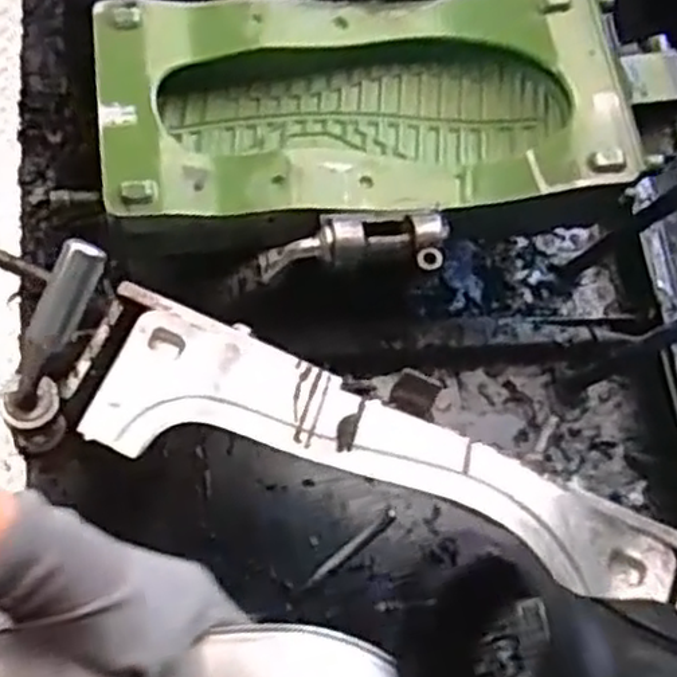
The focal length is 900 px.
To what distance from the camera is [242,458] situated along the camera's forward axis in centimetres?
67.3

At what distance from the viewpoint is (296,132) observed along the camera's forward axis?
640 mm

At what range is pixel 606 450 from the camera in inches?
28.74

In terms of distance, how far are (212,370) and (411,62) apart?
11.10 inches

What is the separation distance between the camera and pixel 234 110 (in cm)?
63.1

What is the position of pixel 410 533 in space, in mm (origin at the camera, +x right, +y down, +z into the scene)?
(51, 145, 676)

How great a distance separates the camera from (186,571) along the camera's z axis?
45.9 centimetres

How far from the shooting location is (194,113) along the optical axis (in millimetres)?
627

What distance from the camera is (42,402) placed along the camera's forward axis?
51.3cm

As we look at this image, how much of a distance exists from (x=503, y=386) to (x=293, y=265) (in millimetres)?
243

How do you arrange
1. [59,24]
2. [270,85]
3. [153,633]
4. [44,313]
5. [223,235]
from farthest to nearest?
[59,24] → [270,85] → [223,235] → [44,313] → [153,633]

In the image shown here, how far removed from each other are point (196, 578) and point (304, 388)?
0.131 meters

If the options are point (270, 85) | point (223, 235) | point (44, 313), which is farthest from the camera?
point (270, 85)

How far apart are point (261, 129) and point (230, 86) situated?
0.129ft

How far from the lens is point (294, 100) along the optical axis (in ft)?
2.121

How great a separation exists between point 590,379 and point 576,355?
2.2 centimetres

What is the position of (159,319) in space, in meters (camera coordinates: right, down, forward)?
(-0.110, -0.012, 0.541)

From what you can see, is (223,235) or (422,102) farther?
(422,102)

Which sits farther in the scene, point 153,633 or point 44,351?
point 44,351

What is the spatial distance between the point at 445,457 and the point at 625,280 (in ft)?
1.138

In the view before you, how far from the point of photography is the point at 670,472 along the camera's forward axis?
73.0 cm

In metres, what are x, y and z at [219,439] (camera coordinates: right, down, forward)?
(-0.090, 0.077, 0.674)

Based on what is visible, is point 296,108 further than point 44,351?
Yes
